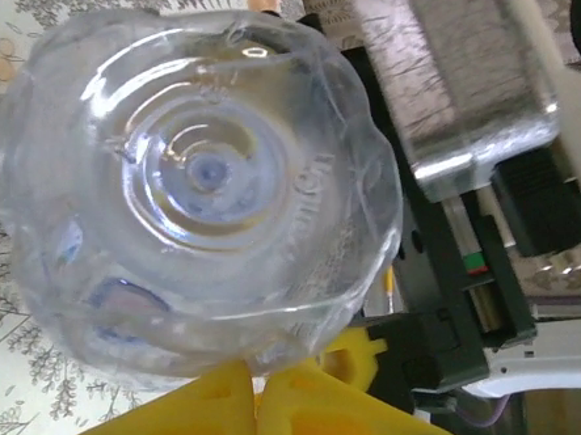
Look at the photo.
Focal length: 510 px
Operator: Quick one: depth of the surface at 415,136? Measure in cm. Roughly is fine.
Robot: ~9 cm
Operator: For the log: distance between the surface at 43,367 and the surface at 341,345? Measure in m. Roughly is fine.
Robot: ~0.16 m
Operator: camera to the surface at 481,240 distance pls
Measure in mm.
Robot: ~139 mm
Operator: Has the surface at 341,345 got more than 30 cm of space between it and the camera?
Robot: no
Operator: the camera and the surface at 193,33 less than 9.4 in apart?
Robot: yes
